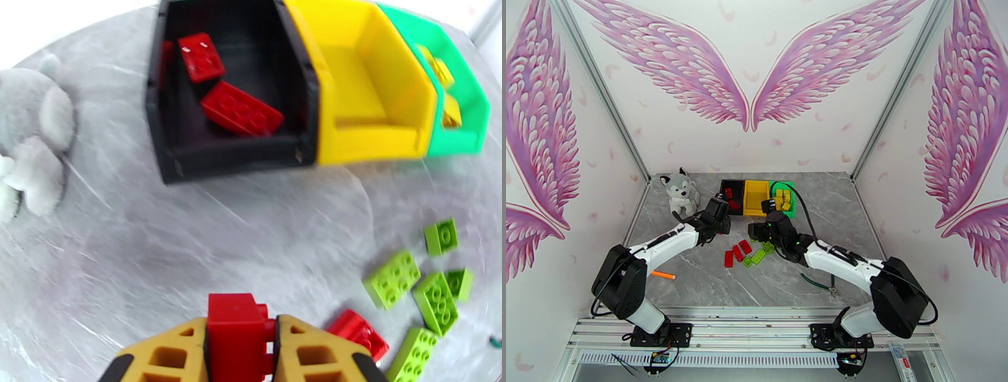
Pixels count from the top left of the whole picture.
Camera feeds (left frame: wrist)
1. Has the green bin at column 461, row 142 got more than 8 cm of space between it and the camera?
yes
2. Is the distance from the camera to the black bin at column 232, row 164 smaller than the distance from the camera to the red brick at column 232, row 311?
no
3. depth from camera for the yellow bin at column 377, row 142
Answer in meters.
0.195 m
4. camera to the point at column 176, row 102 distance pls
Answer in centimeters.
23.4 cm
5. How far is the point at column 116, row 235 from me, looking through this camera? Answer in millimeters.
209 mm
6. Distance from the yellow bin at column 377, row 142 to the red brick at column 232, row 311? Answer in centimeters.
17.9 cm
